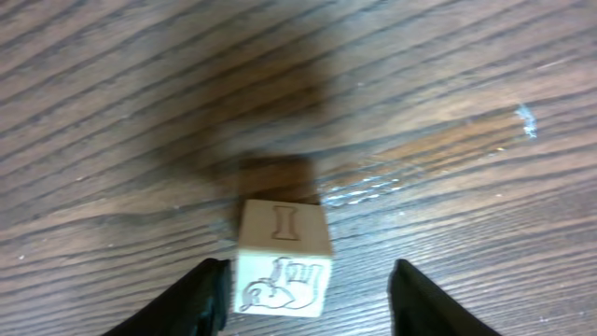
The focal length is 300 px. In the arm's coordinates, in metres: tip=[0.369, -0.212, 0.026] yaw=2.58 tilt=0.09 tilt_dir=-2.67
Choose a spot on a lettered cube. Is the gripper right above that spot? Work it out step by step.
Lettered cube: pixel (284, 246)
Going straight down, the gripper lands at: (296, 272)
Offset right in the picture ≈ -0.003 m
Offset up in the picture ≈ 0.007 m
Picture right, in the arm's axes = (cos(yaw), sin(yaw)) = (cos(2.58), sin(2.58)) = (-0.846, 0.533)
Picture up, in the arm's axes = (-sin(yaw), cos(yaw)) = (-0.533, -0.846)
Move = offset right · picture right + offset up · picture up = -0.003 · (-0.846, 0.533) + 0.007 · (-0.533, -0.846) = (-0.001, -0.008) m
Goal = tip + move = (0.369, -0.212) + (-0.001, -0.008) = (0.368, -0.220) m
Length of the move = √((-0.001)² + (-0.008)²) = 0.008 m
Lined up (within 0.02 m)? 0.008 < 0.02, so yes
